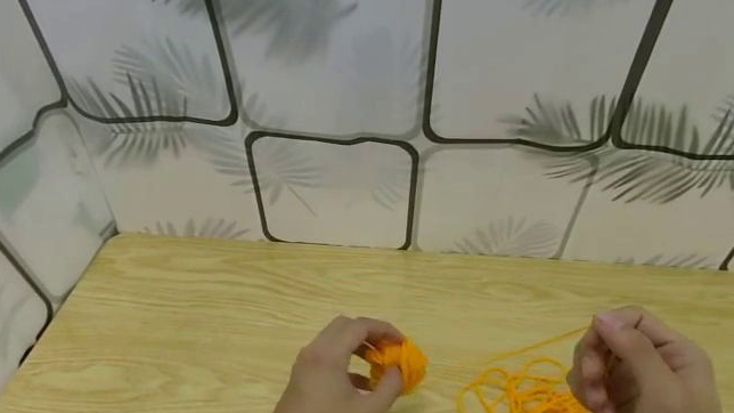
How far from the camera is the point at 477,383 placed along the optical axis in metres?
0.56

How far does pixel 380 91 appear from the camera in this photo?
1.776 ft

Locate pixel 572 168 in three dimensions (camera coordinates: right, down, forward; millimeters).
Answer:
(224, -45, 593)

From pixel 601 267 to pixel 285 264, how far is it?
0.40m

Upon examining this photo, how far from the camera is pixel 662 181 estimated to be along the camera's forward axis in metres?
0.59

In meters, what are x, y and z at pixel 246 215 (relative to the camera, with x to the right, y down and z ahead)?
(-0.152, 0.014, 0.697)

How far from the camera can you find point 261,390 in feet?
1.81

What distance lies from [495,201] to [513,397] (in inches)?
9.48

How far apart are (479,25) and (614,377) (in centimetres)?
34.0

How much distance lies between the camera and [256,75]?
544 millimetres

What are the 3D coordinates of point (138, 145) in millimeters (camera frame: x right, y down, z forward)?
(-255, -74, 619)

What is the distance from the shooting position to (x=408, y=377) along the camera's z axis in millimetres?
434

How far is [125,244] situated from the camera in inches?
28.17

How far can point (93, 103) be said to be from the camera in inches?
22.64

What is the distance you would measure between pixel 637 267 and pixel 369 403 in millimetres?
453

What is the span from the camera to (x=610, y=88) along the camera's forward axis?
52.2 cm
